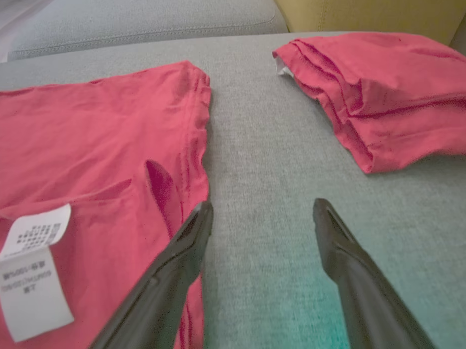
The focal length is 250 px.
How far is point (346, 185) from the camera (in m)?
0.15
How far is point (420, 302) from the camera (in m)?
0.11
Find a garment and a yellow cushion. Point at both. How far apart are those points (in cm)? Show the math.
Garment: at (62, 138), depth ≈ 16.7 cm
Yellow cushion: at (369, 7), depth ≈ 39.7 cm
Offset across the image ≈ 41.0 cm
Depth offset = 39.7 - 16.7 = 23.0 cm
Total distance = √(offset across the image² + depth offset²) = √(41.0² + 23.0²) = 47.0 cm
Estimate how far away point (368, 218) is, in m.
0.14
